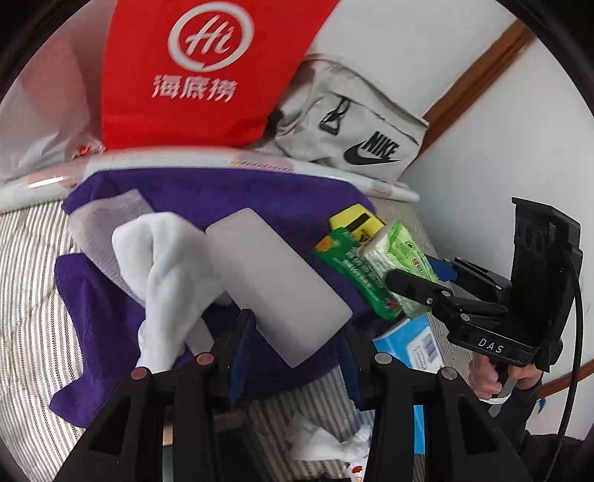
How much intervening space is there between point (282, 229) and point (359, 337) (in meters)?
0.189

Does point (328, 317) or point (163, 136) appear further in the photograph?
point (163, 136)

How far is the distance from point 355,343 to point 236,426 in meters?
0.084

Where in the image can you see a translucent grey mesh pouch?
(100,230)

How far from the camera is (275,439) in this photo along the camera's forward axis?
150mm

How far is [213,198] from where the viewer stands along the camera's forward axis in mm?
227

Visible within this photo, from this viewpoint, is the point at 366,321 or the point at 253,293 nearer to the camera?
the point at 253,293

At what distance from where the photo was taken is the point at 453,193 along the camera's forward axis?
0.513 m

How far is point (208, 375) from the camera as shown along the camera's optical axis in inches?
2.62

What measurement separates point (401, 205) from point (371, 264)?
386 millimetres

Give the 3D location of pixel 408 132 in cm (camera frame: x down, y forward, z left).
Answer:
(-25.0, 36.4, -23.1)

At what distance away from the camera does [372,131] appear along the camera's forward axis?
314 mm

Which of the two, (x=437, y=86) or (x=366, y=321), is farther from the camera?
(x=437, y=86)

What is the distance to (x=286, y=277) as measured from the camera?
10.6cm

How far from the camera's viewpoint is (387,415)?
0.153 ft

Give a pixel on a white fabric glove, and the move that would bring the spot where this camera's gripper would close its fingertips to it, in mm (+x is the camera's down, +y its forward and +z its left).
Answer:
(167,274), offset (-25, -17, 70)

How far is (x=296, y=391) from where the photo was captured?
0.182 metres

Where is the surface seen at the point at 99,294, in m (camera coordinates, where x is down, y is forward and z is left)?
(0.025, 0.114, 0.134)

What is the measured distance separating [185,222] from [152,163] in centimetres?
12.1
